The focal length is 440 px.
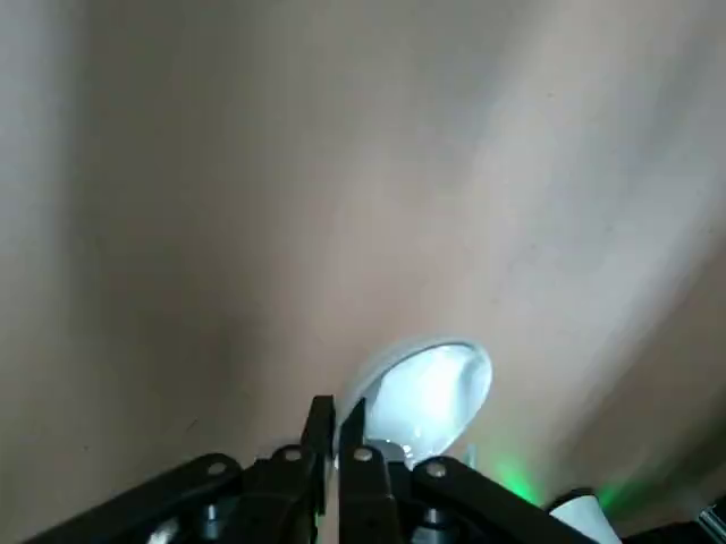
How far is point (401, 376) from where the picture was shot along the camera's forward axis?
0.162 meters

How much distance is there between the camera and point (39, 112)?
23.4 cm

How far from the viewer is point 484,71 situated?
306mm

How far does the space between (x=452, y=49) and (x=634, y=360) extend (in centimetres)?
51.2

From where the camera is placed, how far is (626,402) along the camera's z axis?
65.8 centimetres

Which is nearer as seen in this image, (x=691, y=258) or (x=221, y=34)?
(x=221, y=34)

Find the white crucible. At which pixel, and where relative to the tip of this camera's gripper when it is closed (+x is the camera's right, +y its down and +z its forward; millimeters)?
[428,392], offset (32, -7, 13)

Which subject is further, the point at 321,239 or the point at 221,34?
the point at 321,239

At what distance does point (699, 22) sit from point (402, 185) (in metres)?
0.268

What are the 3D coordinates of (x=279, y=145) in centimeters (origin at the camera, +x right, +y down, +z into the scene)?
(-5.6, -8.6, 28.6)

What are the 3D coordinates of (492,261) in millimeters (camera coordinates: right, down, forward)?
(118, -16, 406)

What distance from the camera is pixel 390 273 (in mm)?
374

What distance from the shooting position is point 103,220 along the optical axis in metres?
0.274

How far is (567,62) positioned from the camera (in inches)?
12.76

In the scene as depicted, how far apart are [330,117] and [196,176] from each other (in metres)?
0.094

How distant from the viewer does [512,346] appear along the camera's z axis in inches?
19.12

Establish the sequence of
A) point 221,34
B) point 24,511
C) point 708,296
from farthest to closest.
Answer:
1. point 708,296
2. point 24,511
3. point 221,34

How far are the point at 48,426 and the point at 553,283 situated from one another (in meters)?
0.469
